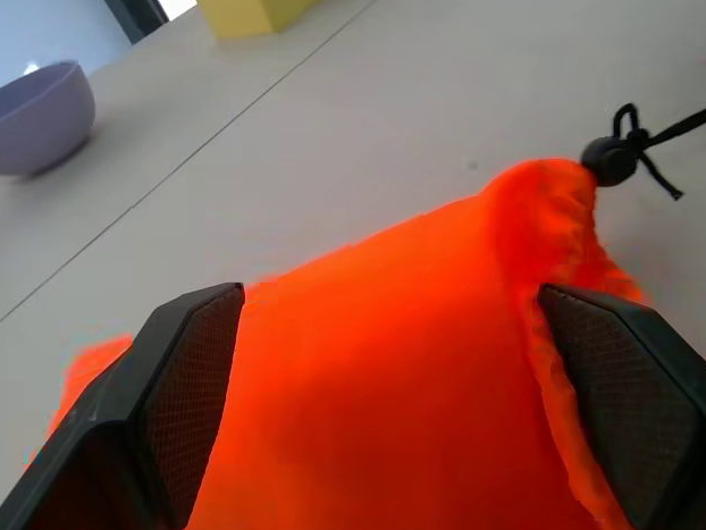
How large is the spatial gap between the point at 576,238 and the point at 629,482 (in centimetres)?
5.8

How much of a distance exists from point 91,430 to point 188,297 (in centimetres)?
3.3

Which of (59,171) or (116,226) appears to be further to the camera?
(59,171)

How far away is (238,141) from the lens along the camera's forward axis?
29.5 cm

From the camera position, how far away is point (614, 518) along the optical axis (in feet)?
0.241

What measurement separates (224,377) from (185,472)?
2.2 centimetres

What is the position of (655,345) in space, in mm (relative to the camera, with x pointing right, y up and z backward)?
(46, -12, -67)

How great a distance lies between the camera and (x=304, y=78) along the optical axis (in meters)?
0.331

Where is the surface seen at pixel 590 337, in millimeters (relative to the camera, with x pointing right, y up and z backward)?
(43, -13, -81)

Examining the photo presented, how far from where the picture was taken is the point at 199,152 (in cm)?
30.5

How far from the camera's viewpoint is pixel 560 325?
0.090 metres

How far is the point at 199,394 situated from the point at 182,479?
1.3 cm

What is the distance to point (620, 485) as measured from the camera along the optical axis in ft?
0.237

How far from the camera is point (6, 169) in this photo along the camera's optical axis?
0.361 m

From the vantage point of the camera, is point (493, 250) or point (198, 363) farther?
point (493, 250)

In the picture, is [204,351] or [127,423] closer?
[127,423]

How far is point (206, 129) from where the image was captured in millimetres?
328
